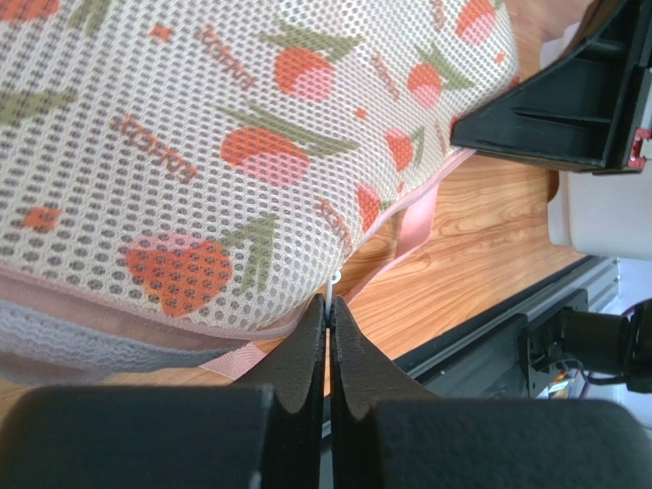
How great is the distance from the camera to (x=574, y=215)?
0.446 metres

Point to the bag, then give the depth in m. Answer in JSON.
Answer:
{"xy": [144, 153], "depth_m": 0.123}

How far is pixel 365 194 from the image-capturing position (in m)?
0.156

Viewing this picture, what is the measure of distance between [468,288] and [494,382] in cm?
9.5

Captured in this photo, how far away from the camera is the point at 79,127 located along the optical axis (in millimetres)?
119

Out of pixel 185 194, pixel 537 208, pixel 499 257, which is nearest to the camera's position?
pixel 185 194

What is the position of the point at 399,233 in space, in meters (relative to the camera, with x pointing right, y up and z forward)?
(0.046, 0.007, 0.279)

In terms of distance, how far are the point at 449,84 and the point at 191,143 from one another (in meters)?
0.156

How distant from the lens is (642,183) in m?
0.394

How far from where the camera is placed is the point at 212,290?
119 millimetres

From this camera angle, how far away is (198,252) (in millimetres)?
120

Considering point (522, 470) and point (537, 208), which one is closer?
point (522, 470)

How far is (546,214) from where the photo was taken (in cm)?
46.9

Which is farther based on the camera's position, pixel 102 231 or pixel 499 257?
pixel 499 257

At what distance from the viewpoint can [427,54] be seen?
0.721 feet

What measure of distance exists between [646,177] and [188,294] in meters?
0.429

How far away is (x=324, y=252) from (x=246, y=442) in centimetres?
10.8

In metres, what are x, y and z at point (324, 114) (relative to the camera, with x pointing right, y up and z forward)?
(0.000, 0.046, 0.157)
